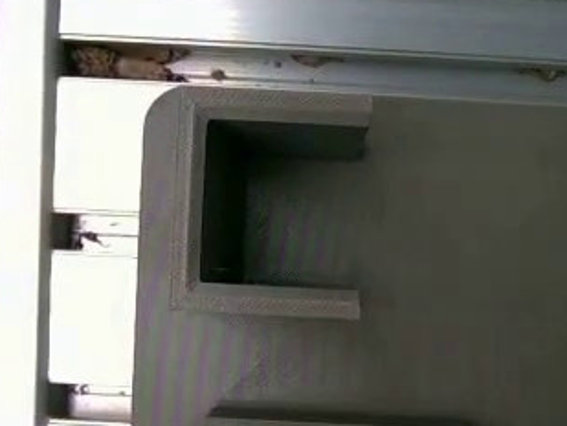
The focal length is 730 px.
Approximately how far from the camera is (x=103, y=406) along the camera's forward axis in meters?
0.17

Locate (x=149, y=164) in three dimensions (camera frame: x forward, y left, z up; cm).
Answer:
(16.7, 3.0, 1.0)

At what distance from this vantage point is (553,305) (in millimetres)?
160

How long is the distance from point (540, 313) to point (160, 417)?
0.09 metres

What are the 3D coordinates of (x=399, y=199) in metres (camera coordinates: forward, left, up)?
(0.164, -0.026, 0.003)

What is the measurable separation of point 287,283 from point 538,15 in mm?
85

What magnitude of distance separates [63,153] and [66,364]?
4.9cm

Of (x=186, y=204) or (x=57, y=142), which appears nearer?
(x=186, y=204)

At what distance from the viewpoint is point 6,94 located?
6.93 inches

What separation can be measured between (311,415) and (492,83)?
88 millimetres

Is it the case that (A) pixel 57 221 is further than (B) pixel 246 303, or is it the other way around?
(A) pixel 57 221

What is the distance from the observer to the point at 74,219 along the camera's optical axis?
0.17 metres

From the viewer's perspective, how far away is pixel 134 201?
0.17 m

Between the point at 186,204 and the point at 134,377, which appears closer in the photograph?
the point at 186,204

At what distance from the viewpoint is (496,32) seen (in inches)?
6.84

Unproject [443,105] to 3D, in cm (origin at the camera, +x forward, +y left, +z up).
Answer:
(16.6, -3.6, 2.4)

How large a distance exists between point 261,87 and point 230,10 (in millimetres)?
19

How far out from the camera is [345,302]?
12.5cm

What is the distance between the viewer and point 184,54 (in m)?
0.18

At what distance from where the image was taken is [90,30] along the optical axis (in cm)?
17.7

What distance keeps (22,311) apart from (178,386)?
4.2 cm
